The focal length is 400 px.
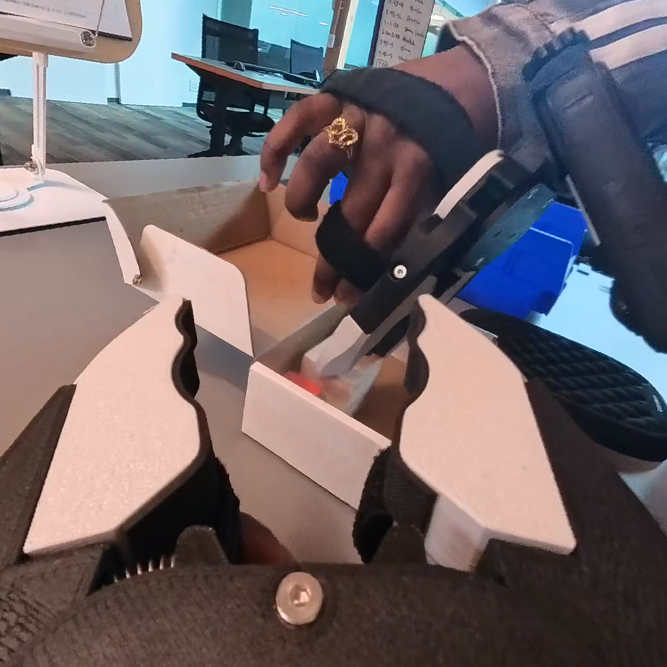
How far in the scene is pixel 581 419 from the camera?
0.317 meters

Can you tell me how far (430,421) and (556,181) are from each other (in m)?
0.142

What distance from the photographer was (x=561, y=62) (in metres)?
0.155

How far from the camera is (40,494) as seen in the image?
0.062 m

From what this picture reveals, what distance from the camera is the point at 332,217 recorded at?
7.35 inches

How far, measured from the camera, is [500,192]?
0.524ft

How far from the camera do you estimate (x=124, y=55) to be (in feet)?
1.293

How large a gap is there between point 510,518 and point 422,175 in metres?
0.146

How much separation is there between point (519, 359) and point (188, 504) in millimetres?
336

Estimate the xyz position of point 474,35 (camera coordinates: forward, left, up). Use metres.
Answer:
(0.202, -0.069, 0.149)

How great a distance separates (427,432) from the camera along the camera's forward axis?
78 mm

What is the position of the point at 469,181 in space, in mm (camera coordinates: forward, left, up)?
(165, -55, 62)

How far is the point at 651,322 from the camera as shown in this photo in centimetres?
15.1

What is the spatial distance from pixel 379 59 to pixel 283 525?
176.5cm

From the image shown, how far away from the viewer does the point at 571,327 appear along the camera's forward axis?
48.2 centimetres

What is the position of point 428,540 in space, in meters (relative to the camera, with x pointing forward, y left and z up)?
(0.072, -0.016, -0.036)
